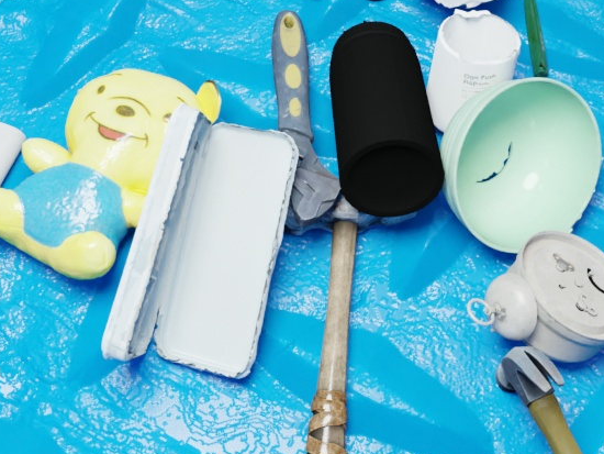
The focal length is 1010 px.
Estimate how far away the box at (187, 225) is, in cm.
81.2
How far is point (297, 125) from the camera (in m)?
0.911
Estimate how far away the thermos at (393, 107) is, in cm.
89.8
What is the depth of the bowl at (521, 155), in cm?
87.6
